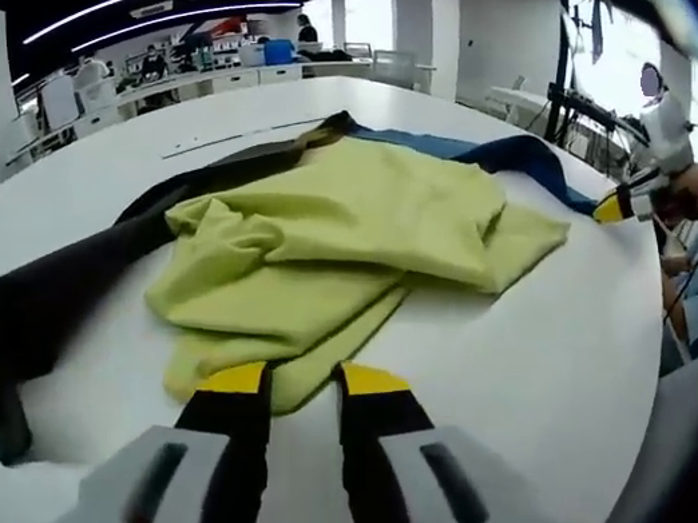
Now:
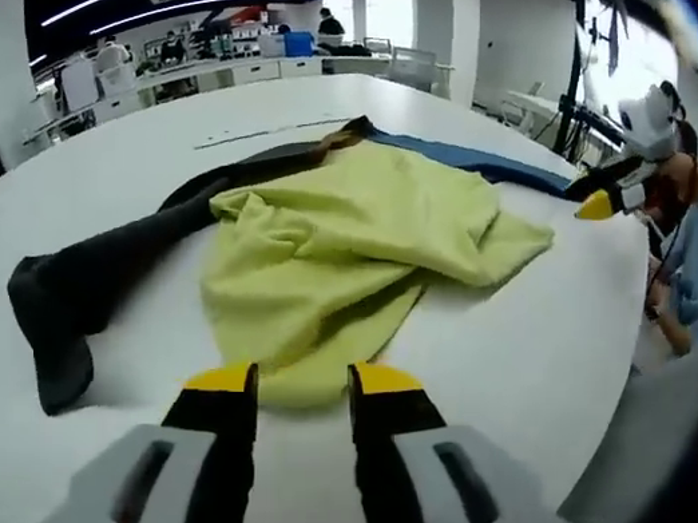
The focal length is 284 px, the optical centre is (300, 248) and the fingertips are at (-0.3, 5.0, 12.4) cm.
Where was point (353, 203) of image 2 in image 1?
[332, 204]
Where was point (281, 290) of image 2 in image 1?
[248, 304]
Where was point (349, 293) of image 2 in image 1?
[325, 304]
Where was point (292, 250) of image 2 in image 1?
[258, 258]
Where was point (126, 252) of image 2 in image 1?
[71, 275]
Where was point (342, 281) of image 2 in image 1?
[318, 291]
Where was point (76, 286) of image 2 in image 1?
[16, 320]
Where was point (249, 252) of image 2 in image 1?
[210, 263]
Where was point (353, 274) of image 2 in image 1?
[331, 283]
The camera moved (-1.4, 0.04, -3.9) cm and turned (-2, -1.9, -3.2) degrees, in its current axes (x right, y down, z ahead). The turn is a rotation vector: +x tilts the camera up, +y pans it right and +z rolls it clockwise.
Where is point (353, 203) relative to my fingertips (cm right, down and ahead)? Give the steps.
Same point in image 1: (332, 204)
Lens distortion: small
With the camera's turn undone = (332, 204) rotated by (2, 1.9, 3.2) degrees = (345, 196)
Parallax in x = 345 − 353 = -8 px, too small to triangulate
Depth ≈ 25.2 cm
Right of the camera = (x − centre x) × depth ÷ focal length = (353 − 300) × 25.2 ÷ 284 = 4.7 cm
Down from the camera = (y − centre y) × depth ÷ focal length = (203 − 248) × 25.2 ÷ 284 = -4.0 cm
Offset = (right, down, depth) − fingertips = (4.7, -4.0, 25.2) − (-0.3, 5.0, 12.4) = (5.0, -9.0, 12.8) cm
Would closing now pinch that exact spot? no
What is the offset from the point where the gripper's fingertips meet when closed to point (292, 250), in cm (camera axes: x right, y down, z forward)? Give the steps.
Same point in image 1: (258, 258)
Lens distortion: small
With the camera's turn undone = (258, 258) rotated by (2, 1.9, 3.2) degrees = (267, 246)
Parallax in x = 267 − 292 = -25 px
Pixels from centre = 267 − 300 = -33 px
Depth = (focal length × move right − pixels from centre × move ahead) ÷ parallax = (284 × (-1.4) − (-33) × (-3.9)) ÷ (-25) = (-397.6 − 128.7) ÷ (-25) = -526.3 ÷ (-25) = 21.1 cm
Right of the camera = (x − centre x) × depth ÷ focal length = (292 − 300) × 21.1 ÷ 284 = -0.6 cm
Down from the camera = (y − centre y) × depth ÷ focal length = (250 − 248) × 21.1 ÷ 284 = 0.1 cm
Offset = (right, down, depth) − fingertips = (-0.6, 0.1, 21.1) − (-0.3, 5.0, 12.4) = (-0.3, -4.9, 8.7) cm
Would closing now pinch that exact spot? no
